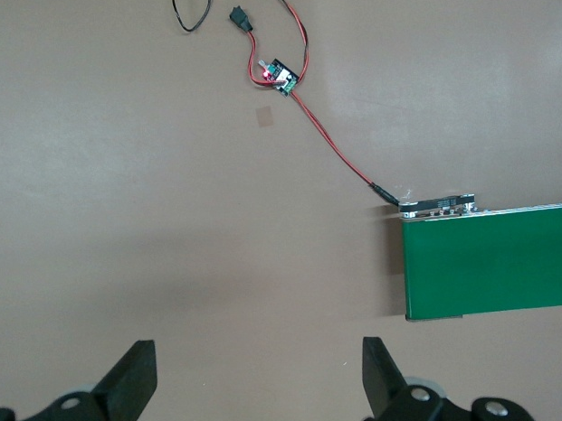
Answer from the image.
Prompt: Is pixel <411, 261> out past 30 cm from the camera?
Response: Yep.

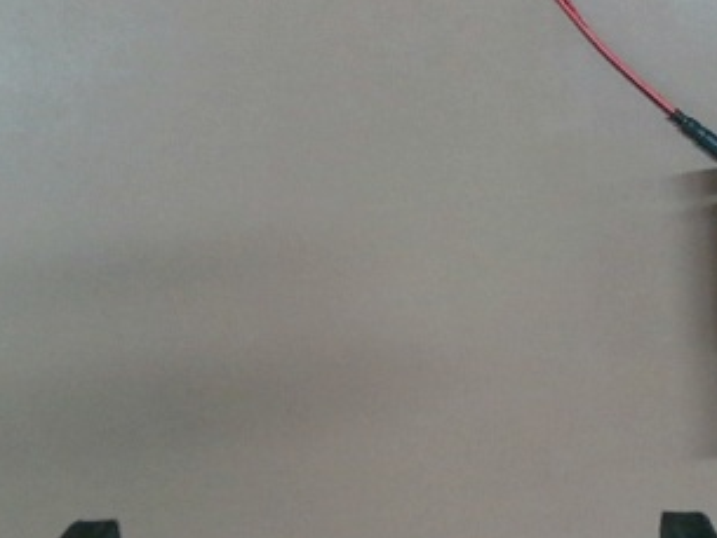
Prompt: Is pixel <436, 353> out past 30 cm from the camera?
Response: Yep.

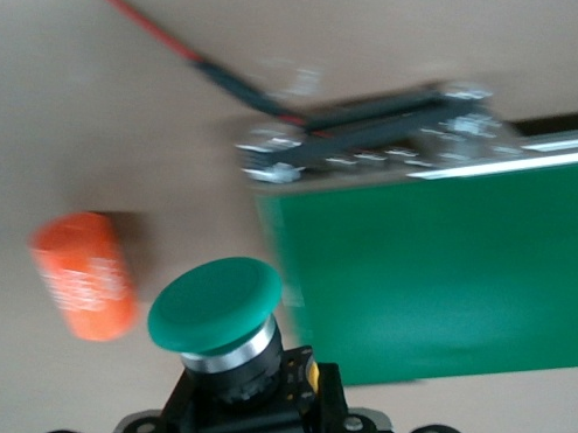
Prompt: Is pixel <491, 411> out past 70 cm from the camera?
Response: Nope.

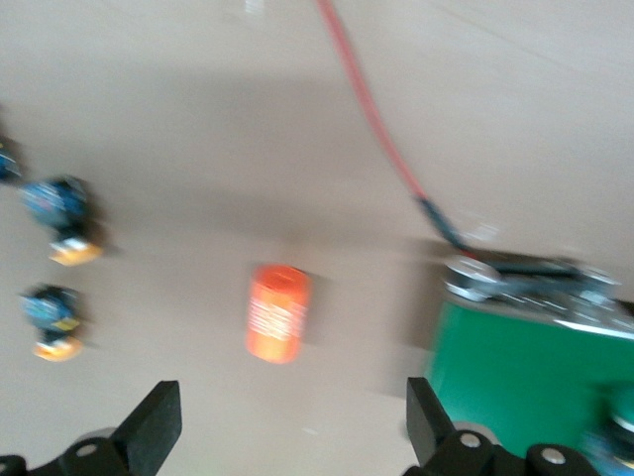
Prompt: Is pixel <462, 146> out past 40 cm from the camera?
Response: Nope.

